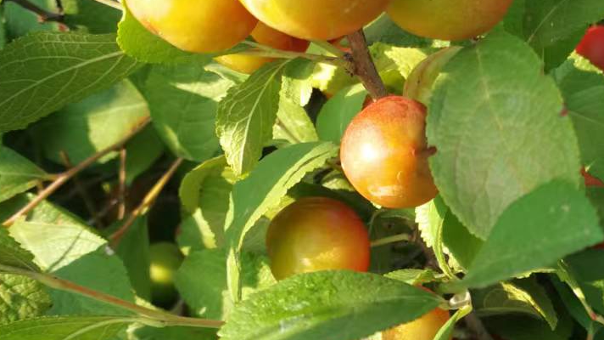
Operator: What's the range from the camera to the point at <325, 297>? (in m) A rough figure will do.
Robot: The point at <325, 297> sits about 0.27 metres away.
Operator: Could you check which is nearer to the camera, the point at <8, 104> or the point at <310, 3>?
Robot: Pretty sure it's the point at <310, 3>.
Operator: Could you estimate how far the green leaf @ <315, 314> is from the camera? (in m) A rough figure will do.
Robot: Maybe 0.27 metres.
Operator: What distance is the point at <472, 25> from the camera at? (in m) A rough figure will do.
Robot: Estimated at 0.27 metres.
